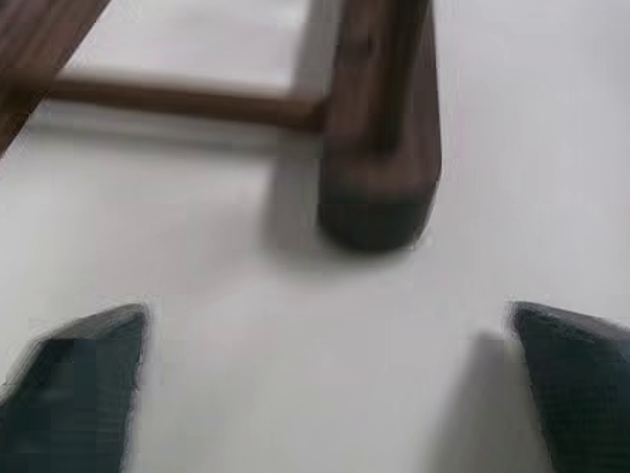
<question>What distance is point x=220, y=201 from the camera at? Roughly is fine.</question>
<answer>131 millimetres</answer>
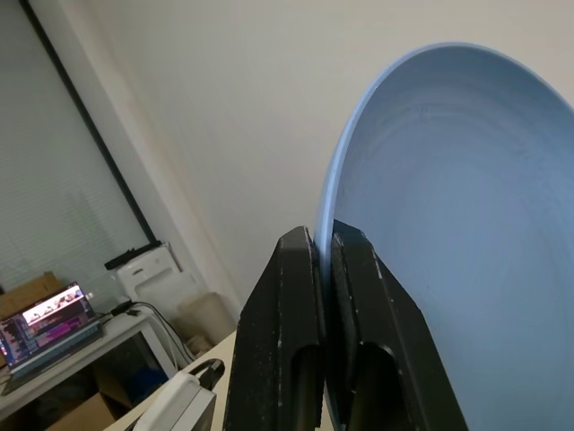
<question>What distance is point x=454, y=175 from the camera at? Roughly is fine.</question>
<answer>151 millimetres</answer>
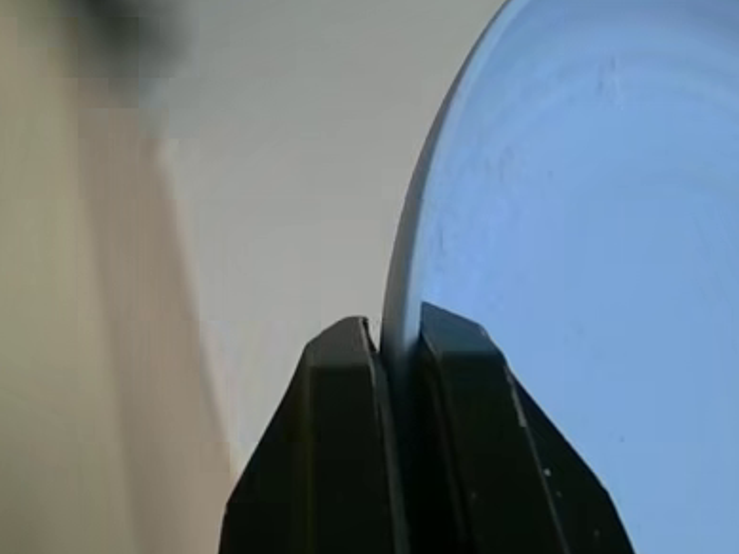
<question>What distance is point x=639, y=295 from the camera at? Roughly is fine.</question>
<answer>143 millimetres</answer>
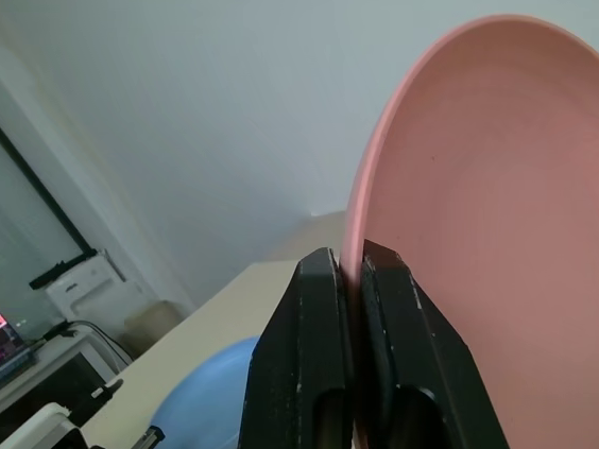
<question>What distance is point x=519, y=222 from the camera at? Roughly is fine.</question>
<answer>153 millimetres</answer>
